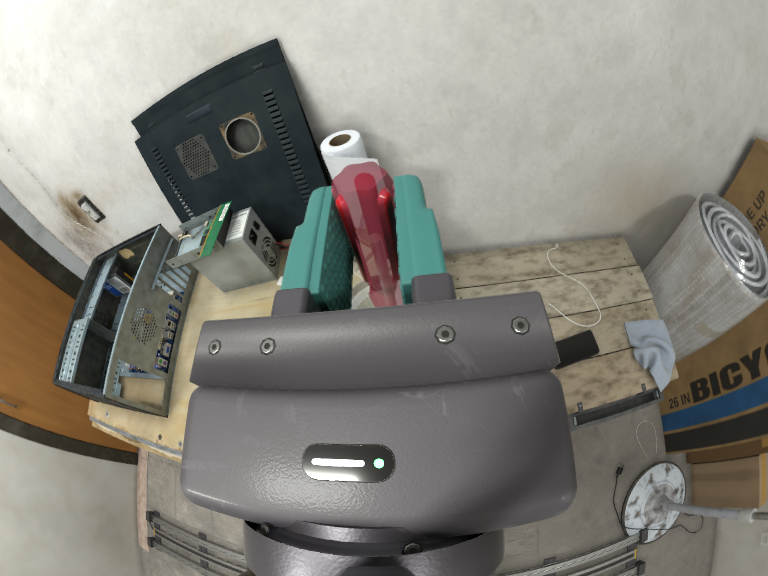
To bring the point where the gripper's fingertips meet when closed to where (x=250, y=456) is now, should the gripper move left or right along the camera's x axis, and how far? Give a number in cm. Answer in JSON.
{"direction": "left", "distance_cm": 2.4}

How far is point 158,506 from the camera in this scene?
1.102 meters

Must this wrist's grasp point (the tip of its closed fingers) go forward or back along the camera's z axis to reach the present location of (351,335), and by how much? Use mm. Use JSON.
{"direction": "back", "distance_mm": 60}

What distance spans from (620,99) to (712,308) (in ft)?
1.970

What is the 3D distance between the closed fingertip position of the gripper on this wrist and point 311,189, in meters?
0.481

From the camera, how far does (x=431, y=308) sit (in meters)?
0.068

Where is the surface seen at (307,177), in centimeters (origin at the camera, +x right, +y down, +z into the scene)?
(-15.1, -21.8, 53.6)

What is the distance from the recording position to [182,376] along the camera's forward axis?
52.1 centimetres

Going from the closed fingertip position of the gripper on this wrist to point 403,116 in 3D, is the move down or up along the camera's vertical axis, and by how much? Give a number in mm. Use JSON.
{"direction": "up", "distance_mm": 290}

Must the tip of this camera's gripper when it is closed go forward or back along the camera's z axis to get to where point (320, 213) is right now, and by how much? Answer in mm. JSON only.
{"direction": "back", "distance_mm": 24}

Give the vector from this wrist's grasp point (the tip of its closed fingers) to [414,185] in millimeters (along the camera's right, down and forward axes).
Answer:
(17, -5, -23)

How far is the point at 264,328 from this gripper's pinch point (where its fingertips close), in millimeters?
75

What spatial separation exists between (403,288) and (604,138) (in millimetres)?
722

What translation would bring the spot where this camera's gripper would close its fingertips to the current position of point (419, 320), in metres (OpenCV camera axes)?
(0.014, 0.040, -0.061)

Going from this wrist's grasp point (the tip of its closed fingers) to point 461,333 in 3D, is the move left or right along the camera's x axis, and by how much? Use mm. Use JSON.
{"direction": "right", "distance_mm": 23}

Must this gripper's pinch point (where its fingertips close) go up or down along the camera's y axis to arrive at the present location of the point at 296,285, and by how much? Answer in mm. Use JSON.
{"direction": "down", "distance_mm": 32}

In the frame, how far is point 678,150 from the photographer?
438 mm

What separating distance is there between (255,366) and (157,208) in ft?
2.801

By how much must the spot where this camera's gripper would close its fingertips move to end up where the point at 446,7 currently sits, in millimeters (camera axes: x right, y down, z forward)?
(103, -404, 172)

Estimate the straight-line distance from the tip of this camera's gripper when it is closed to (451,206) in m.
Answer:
0.617
